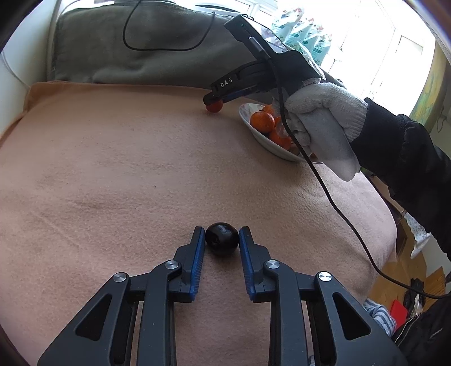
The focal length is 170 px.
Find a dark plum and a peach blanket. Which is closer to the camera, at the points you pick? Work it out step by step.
Dark plum: pixel (222, 243), depth ≈ 11.6 cm
Peach blanket: pixel (113, 169), depth ≈ 14.5 cm
Compare the depths: 11.6 < 14.5
Closer to the camera: dark plum
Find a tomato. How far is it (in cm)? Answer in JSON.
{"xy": [213, 107], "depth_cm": 27.1}
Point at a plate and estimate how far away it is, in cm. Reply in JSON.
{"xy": [262, 139], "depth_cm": 23.4}
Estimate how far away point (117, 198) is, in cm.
12.6
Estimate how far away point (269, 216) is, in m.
0.17
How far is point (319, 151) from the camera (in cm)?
17.7
